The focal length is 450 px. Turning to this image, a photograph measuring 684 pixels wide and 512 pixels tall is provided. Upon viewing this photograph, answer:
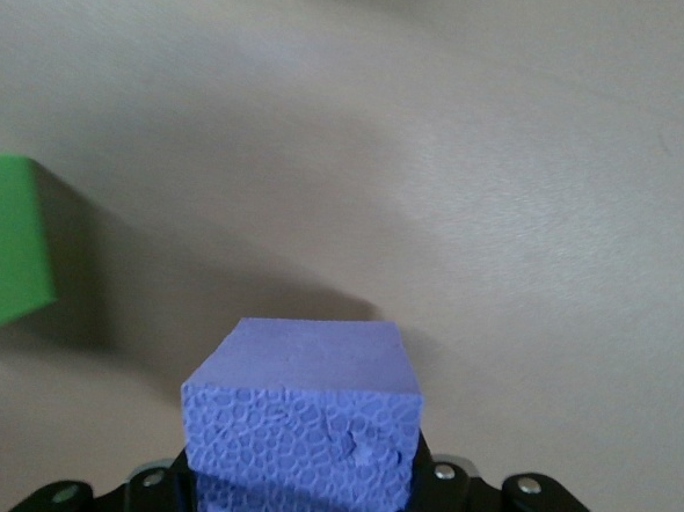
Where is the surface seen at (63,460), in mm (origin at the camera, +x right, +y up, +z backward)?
(-128, -94, -202)

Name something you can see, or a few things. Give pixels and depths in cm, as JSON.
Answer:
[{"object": "purple block", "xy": [302, 430], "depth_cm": 10.9}, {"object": "green block", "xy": [4, 243], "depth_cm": 16.1}]

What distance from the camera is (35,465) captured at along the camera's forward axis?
203 millimetres

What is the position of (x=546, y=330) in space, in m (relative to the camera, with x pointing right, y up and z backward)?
(0.084, -0.031, -0.184)

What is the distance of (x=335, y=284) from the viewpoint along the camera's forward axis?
0.597 feet

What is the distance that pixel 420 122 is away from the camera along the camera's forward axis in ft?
0.556

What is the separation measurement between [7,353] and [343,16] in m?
0.197

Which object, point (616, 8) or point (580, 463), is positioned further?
point (580, 463)

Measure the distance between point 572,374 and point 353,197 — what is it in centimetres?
11.9

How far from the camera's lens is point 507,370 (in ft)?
0.616

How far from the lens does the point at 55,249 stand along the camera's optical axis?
0.598ft

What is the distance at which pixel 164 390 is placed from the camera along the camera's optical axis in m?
0.193

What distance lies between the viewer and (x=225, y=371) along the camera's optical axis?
0.116m

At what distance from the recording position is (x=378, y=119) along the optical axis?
17.0cm

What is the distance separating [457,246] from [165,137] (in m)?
0.121

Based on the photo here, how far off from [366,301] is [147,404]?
0.107 m

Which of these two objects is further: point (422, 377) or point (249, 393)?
point (422, 377)

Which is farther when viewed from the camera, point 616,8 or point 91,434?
point 91,434
